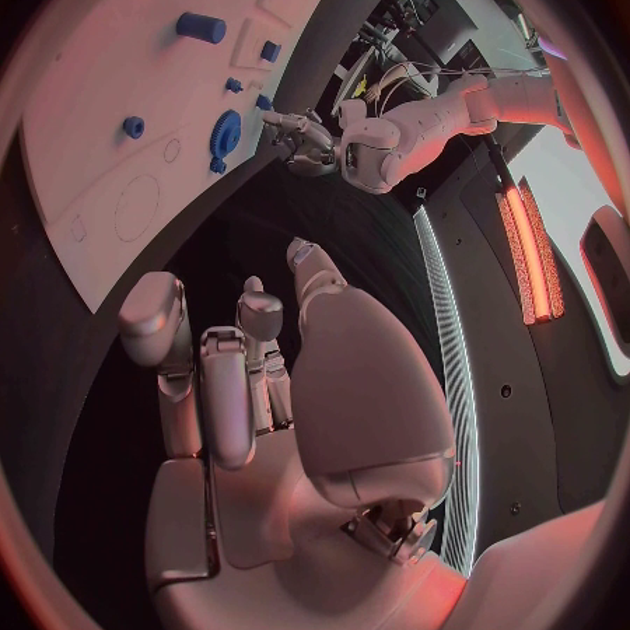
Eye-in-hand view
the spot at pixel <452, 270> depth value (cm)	157
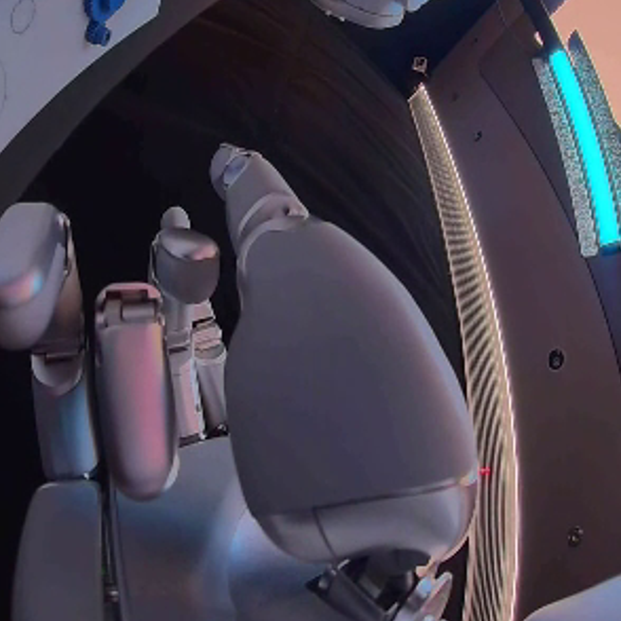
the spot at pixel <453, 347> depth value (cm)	133
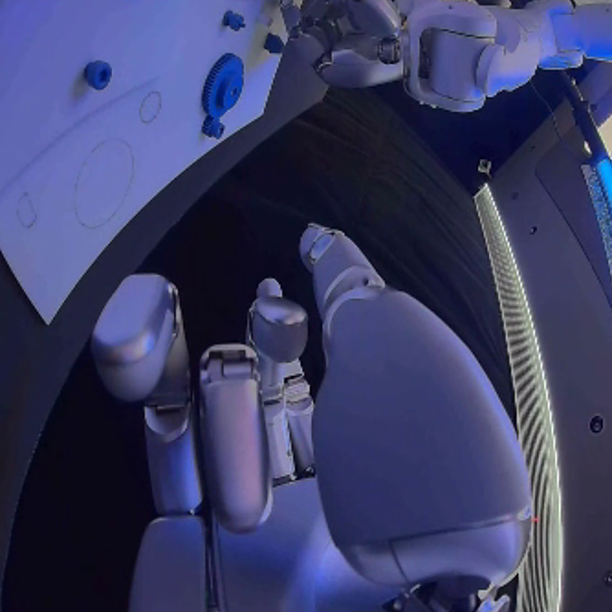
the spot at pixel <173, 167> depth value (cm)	25
